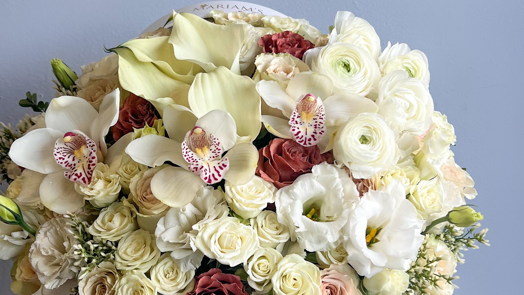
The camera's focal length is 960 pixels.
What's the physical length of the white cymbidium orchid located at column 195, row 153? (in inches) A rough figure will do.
Approx. 4 inches
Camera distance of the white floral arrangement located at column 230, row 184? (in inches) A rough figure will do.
Approx. 29 inches
